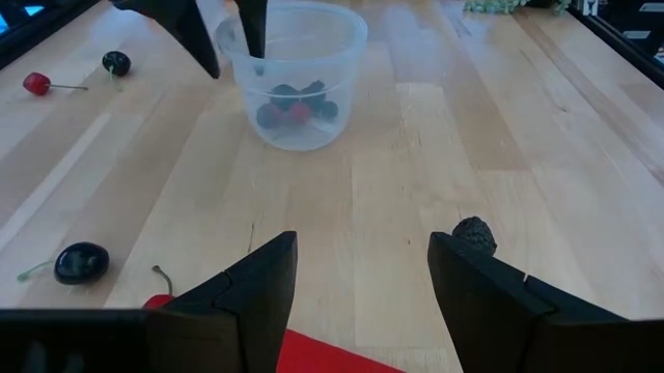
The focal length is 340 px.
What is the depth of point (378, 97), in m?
0.331
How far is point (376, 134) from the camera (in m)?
0.292
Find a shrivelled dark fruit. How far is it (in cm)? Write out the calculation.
Location: (474, 233)
Opposite edges: (459, 223), (495, 242)
Apparent size = √((495 - 459)² + (242 - 223)²) = 41 px
Actual size ≈ 2.4 cm
Distance = focal length · actual size / apparent size = 340 · 2.4 / 41 = 19.9 cm
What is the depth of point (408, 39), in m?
0.424
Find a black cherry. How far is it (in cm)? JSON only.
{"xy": [80, 262], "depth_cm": 18.2}
